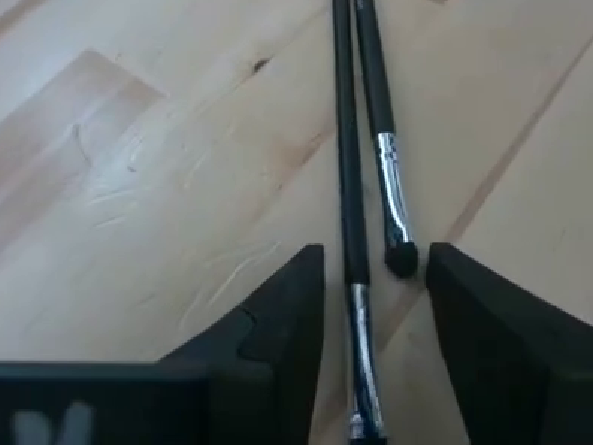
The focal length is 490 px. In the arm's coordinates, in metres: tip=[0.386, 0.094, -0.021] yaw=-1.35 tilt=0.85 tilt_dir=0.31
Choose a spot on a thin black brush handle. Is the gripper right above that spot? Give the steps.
Thin black brush handle: pixel (348, 133)
Spot straight below the gripper: (378, 260)
Gap right in the image: about -0.005 m
Gap up in the image: about 0.027 m
Image right, in the arm's axes = (cos(yaw), sin(yaw)) = (cos(-1.35), sin(-1.35)) = (0.219, -0.976)
Image up, in the arm's axes = (-sin(yaw), cos(yaw)) = (0.976, 0.219)
Move = gap right * image right + gap up * image up = -0.005 * (0.219, -0.976) + 0.027 * (0.976, 0.219) = (0.025, 0.011) m
New position = tip + move = (0.386, 0.094) + (0.025, 0.011) = (0.411, 0.105) m
Length of the move = sqrt(0.025^2 + 0.011^2) = 0.027 m
Lined up (within 0.02 m)? 0.027 >= 0.02, so no
